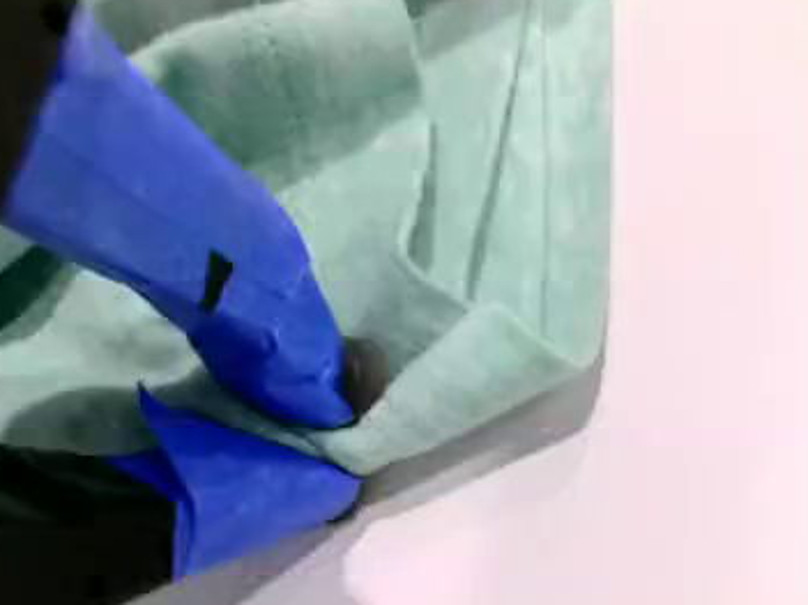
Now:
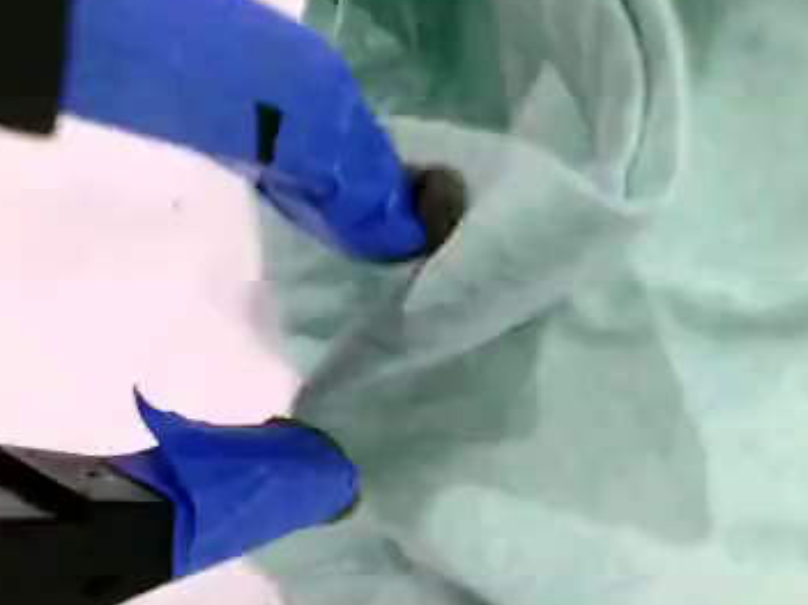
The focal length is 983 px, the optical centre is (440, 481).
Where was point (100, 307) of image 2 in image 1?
out of view
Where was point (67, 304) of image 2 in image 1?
out of view
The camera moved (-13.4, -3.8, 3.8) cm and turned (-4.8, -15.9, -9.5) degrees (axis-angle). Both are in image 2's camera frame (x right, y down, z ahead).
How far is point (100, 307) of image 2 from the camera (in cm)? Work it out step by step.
In image 1: out of view, so can't triangulate
Depth by eye ≈ 32.1 cm
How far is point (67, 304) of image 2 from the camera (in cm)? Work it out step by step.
In image 1: out of view, so can't triangulate
Depth by eye ≈ 32.9 cm
